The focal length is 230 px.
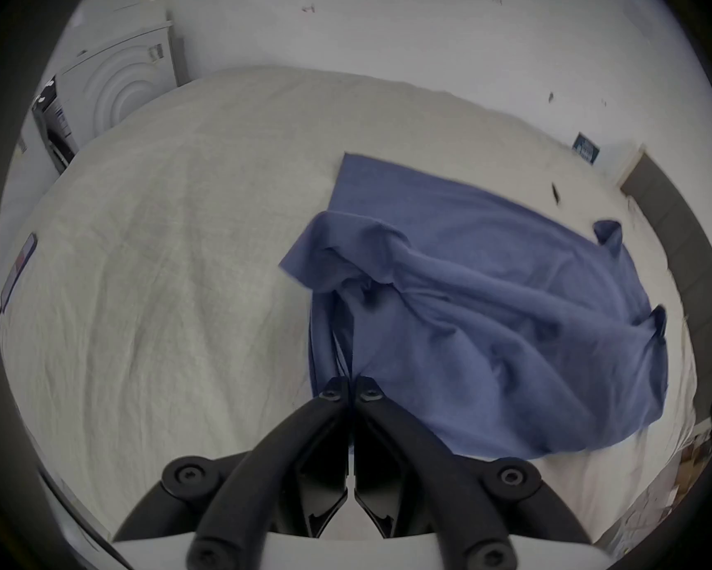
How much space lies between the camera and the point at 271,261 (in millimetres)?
173

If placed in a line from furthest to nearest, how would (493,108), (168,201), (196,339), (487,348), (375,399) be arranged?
(493,108) → (168,201) → (487,348) → (196,339) → (375,399)

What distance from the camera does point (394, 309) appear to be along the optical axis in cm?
16.3

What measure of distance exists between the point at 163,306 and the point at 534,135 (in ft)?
3.292

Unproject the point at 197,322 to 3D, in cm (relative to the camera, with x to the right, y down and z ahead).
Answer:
(-11.4, 2.8, 14.2)

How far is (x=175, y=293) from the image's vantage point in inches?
5.83

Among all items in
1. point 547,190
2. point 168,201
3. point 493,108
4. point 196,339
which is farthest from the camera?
point 493,108

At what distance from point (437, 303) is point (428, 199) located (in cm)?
12.1

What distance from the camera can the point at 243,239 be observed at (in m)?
0.179

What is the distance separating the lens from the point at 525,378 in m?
0.145

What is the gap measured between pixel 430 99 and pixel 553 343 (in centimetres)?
65.2

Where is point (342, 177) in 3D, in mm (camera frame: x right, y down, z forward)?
(-14, -112, 227)

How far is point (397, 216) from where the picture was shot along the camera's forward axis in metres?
0.208

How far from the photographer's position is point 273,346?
0.144 metres

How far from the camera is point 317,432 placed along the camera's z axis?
6.8cm

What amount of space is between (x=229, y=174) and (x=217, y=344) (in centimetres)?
18.7

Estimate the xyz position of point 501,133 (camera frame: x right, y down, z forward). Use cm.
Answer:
(38.1, -38.8, 44.2)

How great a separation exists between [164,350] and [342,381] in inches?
5.24

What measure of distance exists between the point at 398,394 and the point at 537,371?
0.118 meters

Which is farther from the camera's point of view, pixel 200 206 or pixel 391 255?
pixel 200 206

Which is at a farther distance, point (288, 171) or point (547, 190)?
point (547, 190)

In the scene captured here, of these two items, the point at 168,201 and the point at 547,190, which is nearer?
the point at 168,201

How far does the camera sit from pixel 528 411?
13.7cm
